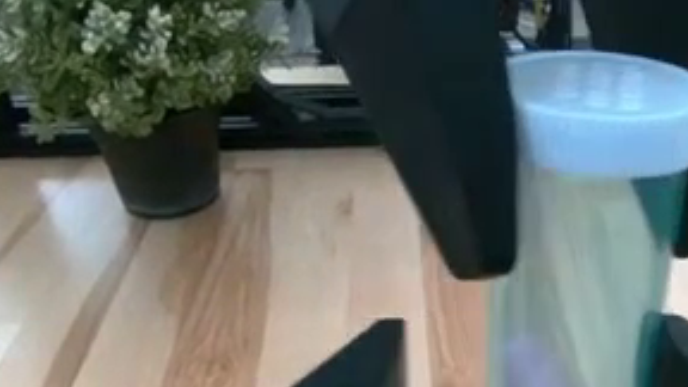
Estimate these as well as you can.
The estimated depth of point [29, 371] from the camera is 0.42 metres.
The estimated depth of point [230, 37] from the camera is 0.45 metres.
In terms of distance to the camera, between point [686, 297] and point [541, 275] the larger belongs to point [686, 297].
Going straight from point [686, 297] to point [541, 275] covers 0.38 metres.
Along the camera's viewing axis, point [173, 120] is 0.50 metres out.
Looking at point [371, 385] and point [91, 80], the camera sits closer to point [371, 385].
The distance of point [173, 120] from point [29, 371] is about 0.17 metres.
